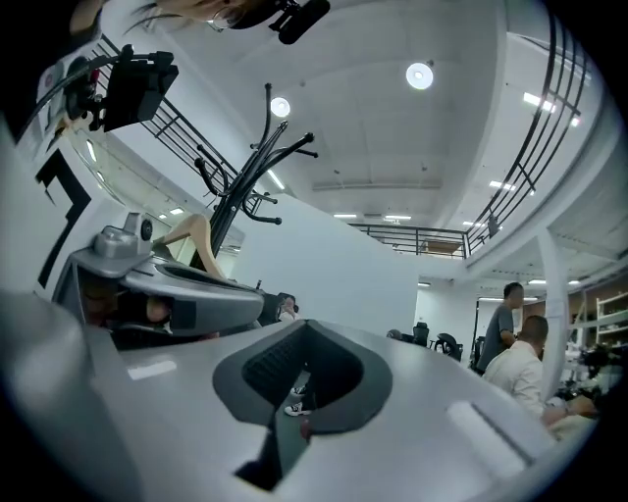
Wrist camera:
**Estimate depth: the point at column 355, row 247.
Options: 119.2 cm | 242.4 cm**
242.4 cm

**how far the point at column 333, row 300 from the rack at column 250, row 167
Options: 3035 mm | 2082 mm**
2082 mm

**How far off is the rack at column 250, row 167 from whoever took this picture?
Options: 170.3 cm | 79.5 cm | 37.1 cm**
37.1 cm

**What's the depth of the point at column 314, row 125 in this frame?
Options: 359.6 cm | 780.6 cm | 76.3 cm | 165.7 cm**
359.6 cm

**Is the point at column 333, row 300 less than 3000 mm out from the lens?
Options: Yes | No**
Yes

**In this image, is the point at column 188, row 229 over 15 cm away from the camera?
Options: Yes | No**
Yes

